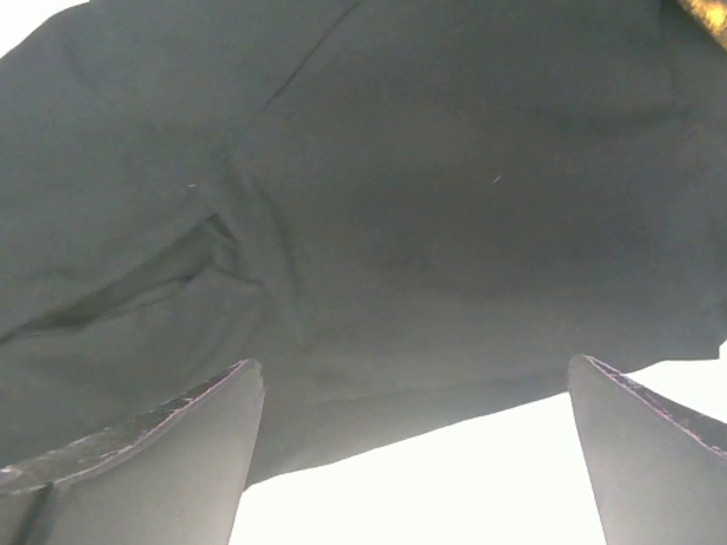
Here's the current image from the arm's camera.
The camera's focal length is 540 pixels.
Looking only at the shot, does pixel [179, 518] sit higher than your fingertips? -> no
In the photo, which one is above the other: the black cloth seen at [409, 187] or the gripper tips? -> the black cloth seen at [409, 187]
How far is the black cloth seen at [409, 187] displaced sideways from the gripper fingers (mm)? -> 3 mm left
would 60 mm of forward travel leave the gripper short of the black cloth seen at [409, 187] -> yes
